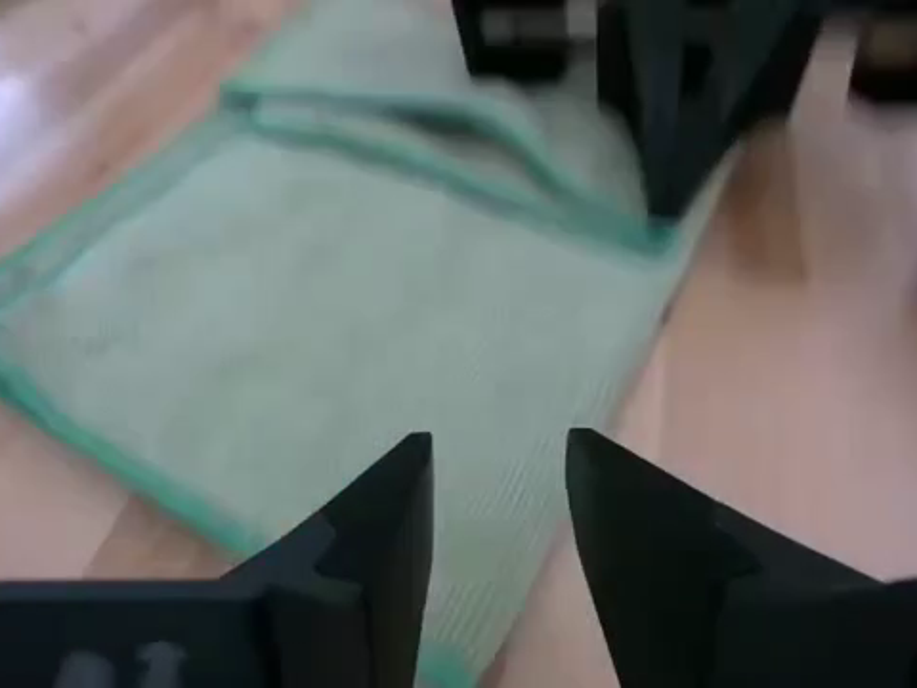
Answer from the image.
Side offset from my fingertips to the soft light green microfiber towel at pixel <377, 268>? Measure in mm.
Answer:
left by 32 mm
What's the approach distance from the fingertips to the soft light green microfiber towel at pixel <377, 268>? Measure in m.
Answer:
0.112 m
